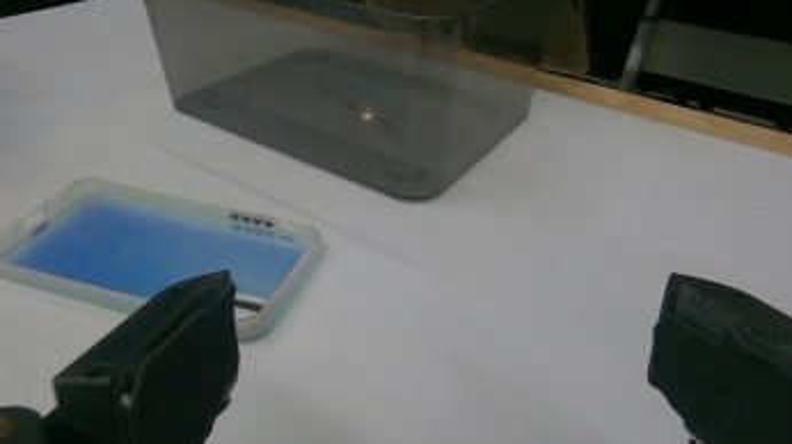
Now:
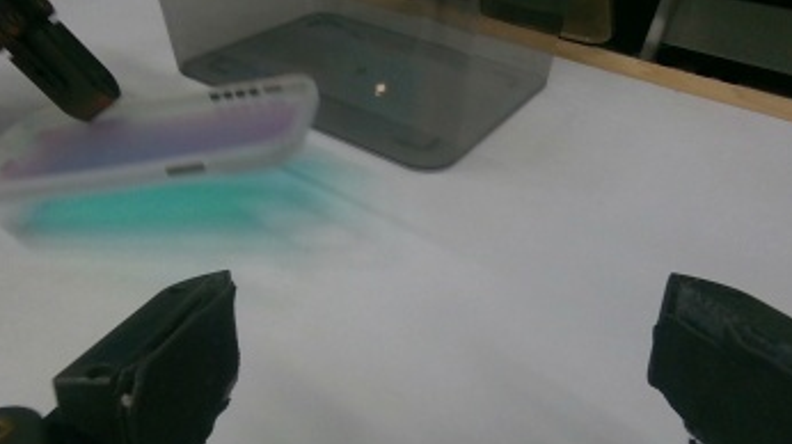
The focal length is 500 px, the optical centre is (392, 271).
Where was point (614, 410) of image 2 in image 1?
[605, 430]
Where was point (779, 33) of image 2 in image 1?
[749, 63]
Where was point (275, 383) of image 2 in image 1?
[269, 411]
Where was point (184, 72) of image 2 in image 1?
[178, 108]
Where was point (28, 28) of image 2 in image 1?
moved
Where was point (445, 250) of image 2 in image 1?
[434, 276]
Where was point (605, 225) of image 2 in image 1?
[589, 249]
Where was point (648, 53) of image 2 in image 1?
[628, 81]
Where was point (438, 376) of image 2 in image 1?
[430, 401]
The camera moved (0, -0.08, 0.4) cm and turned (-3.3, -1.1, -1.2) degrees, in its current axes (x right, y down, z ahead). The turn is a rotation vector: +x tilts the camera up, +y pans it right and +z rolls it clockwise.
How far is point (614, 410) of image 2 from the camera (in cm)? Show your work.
In image 1: (605, 430)
Lens distortion: small
Without the rotation = (605, 430) rotated by (3.3, 1.1, 1.2) degrees = (610, 404)
Parallax in y = 404 - 410 = -6 px, too small to triangulate
Estimated depth ≈ 17.2 cm
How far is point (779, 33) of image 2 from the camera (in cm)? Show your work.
In image 1: (749, 63)
Lens distortion: small
Without the rotation = (749, 63) rotated by (3.3, 1.1, 1.2) degrees = (778, 33)
Parallax in x = 778 - 779 = -1 px, too small to triangulate
Estimated depth ≈ 132.0 cm
